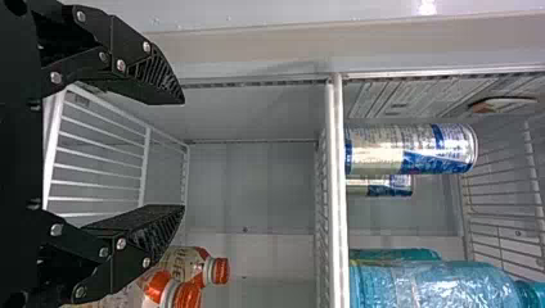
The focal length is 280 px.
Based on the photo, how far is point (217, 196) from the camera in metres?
0.60

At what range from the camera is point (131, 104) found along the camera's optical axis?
1.223ft

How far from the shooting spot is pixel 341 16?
8.46 inches

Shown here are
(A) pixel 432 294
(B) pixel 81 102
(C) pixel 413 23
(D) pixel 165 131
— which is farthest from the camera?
(D) pixel 165 131

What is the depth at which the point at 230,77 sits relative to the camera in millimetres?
299

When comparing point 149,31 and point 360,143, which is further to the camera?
point 360,143

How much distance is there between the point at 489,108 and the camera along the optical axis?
36.4cm

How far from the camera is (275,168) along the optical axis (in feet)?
1.95

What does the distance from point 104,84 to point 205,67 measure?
157 mm

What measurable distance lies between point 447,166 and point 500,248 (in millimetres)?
297

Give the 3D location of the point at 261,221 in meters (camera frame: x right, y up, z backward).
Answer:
(-0.032, -0.143, -0.582)

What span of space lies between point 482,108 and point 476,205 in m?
0.23

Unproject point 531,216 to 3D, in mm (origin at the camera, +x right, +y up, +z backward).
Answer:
(357, -89, -389)

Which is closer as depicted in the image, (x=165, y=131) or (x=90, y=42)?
(x=90, y=42)

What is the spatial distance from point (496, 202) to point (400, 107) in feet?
0.84

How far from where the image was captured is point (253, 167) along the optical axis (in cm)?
59.9

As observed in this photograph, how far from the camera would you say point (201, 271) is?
0.41m

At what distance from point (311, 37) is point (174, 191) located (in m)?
0.47

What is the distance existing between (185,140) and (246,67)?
13.66 inches

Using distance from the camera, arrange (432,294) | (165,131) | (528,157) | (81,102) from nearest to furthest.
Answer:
1. (432,294)
2. (81,102)
3. (528,157)
4. (165,131)

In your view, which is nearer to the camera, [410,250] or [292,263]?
[410,250]

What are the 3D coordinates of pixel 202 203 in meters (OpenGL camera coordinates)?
(-0.160, -0.109, -0.600)

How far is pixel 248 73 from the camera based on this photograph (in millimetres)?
292
